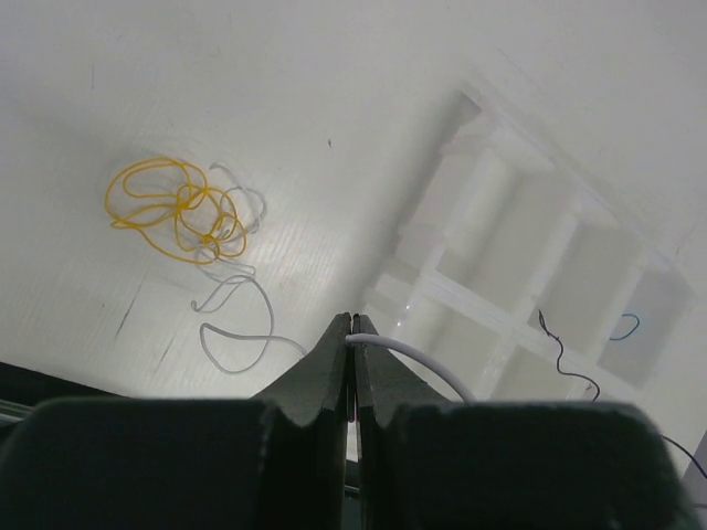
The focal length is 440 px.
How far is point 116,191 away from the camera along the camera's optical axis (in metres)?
0.326

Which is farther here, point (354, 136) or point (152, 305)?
point (354, 136)

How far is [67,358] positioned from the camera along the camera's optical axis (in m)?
0.336

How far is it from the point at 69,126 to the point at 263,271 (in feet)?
0.585

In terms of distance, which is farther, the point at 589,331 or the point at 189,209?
the point at 589,331

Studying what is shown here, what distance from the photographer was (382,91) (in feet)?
1.280

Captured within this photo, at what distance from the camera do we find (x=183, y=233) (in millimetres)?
351

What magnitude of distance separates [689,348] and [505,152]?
1.599ft

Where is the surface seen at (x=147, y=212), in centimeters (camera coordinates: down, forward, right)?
(-4.6, 33.7, -16.4)

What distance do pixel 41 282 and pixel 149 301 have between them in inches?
2.97

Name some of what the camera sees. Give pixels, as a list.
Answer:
- white cable (415,356)

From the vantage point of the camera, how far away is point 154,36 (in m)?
0.316

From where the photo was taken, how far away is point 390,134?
402 millimetres

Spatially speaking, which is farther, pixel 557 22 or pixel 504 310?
pixel 557 22

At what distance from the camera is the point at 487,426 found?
3.2 centimetres

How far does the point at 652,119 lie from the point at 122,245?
604 millimetres

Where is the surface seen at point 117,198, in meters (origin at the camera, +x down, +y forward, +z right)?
(-0.056, 0.327, -0.182)

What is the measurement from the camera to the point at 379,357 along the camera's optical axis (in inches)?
3.99
